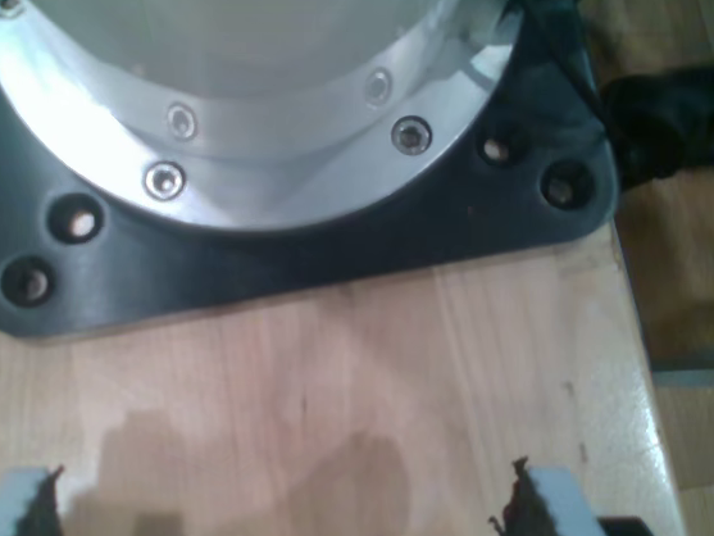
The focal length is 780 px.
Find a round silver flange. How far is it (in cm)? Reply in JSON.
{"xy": [310, 155], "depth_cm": 16.8}
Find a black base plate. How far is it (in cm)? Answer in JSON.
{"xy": [145, 267], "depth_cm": 17.6}
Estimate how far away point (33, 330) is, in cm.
17.3
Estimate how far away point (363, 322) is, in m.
0.18
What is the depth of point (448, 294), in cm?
18.0
